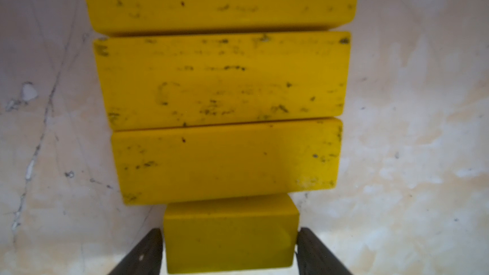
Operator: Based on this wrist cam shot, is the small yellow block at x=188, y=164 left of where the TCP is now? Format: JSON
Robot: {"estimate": true}
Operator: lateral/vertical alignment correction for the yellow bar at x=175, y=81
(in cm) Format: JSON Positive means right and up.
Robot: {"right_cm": -1.8, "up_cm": 7.2}
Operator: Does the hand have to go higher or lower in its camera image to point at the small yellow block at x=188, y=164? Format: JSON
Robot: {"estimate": "up"}
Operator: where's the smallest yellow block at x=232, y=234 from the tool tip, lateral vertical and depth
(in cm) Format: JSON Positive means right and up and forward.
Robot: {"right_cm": 0.2, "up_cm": 1.3, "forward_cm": -0.7}
